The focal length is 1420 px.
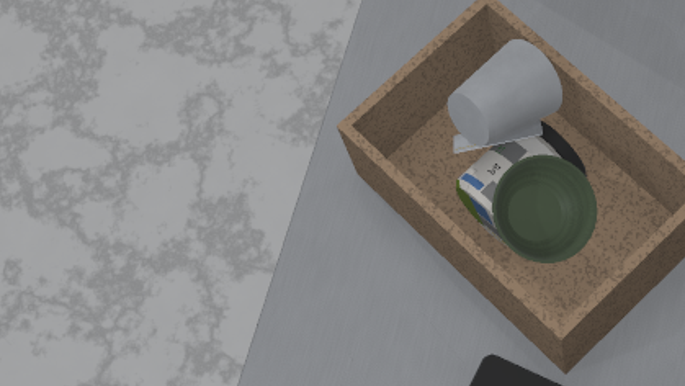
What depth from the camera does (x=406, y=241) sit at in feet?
4.68

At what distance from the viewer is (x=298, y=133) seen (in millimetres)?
2268

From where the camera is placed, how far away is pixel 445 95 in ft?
4.78

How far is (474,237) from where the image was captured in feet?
4.63

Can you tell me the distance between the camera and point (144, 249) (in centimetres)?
223.9

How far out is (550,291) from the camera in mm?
1376

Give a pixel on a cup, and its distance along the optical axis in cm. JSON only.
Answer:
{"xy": [505, 94], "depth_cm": 130.1}

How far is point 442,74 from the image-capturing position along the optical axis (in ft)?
4.64

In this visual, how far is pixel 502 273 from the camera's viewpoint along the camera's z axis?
1269 millimetres
